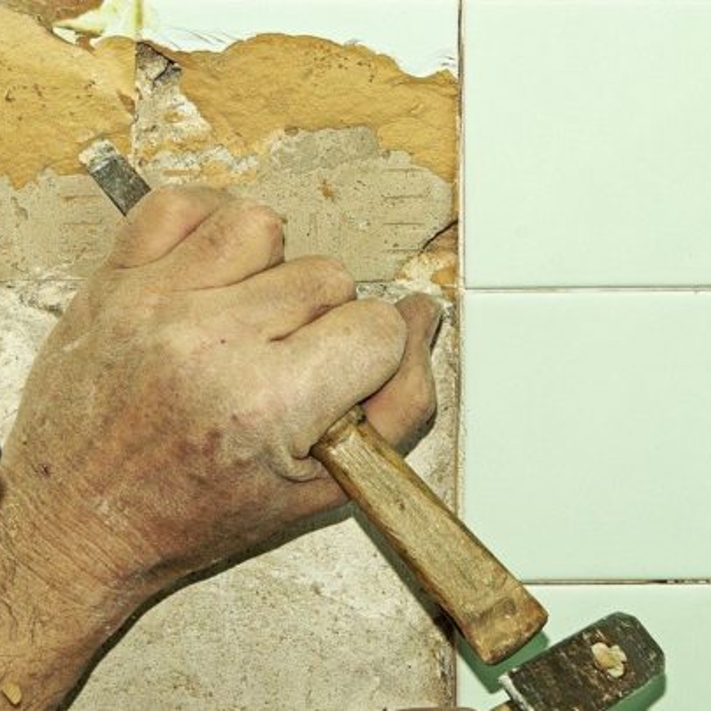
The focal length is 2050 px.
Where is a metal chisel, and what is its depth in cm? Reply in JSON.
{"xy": [394, 495], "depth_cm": 74.8}
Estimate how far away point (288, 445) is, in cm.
75.0
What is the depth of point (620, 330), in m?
0.843
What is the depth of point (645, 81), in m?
0.831
